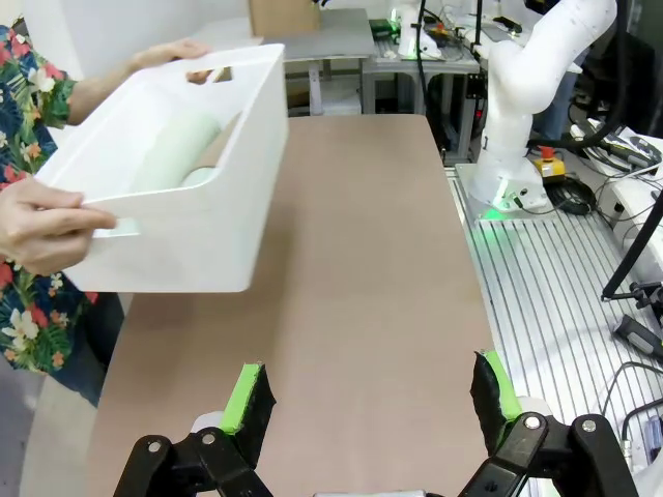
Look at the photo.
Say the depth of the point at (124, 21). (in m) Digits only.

1.69

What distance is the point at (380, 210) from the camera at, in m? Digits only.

0.72

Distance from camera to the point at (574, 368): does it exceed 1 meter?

no

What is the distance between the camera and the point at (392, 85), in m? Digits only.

2.71

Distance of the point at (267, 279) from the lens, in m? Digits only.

0.62

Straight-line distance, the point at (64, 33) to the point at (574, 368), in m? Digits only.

2.34

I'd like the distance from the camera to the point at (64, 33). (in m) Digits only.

1.27

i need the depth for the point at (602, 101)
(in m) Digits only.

2.18

